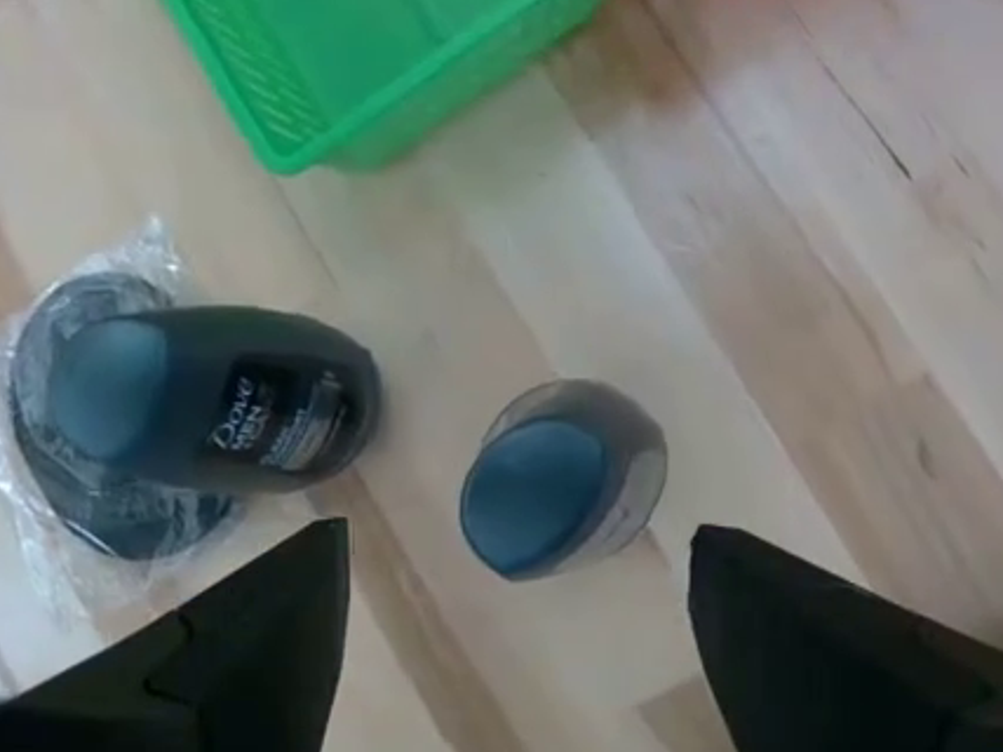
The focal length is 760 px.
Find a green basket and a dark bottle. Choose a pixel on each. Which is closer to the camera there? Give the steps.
Green basket: pixel (344, 69), depth: about 23.7 cm
Dark bottle: pixel (214, 398), depth: about 14.9 cm
Depths: 14.9 < 23.7
Closer: dark bottle
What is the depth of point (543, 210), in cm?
22.8
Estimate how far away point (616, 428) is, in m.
0.134
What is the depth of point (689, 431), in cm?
22.0
